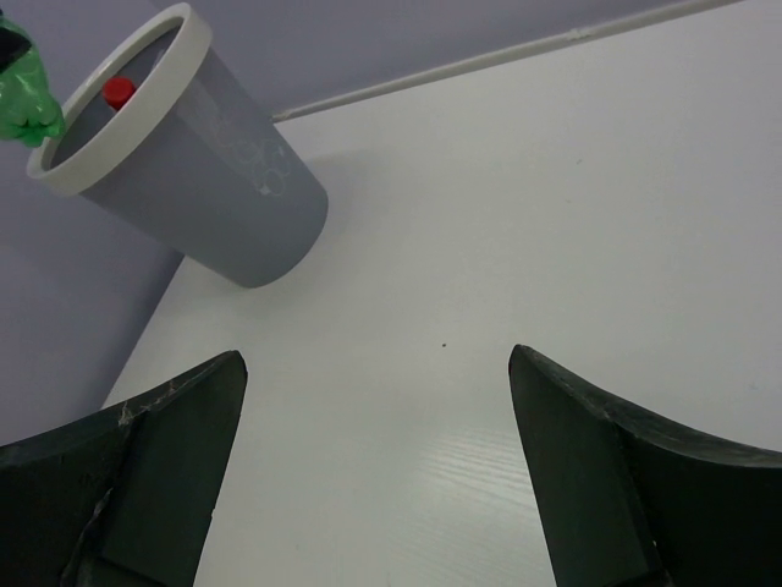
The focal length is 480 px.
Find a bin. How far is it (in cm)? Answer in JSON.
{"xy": [214, 184], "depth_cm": 52.3}
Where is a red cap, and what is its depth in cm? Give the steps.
Position in the image: (117, 92)
Edge pixels: (106, 101), (129, 79)
Apparent size = sqrt((129 - 106)^2 + (101 - 79)^2) = 32 px
Real size ≈ 3.2 cm
Depth = focal length * real size / apparent size = 480 * 3.2 / 32 = 48.0 cm
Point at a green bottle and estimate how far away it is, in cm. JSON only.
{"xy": [25, 104], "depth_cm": 42.3}
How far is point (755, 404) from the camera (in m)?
0.31
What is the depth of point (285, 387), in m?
0.55
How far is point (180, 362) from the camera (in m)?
0.67
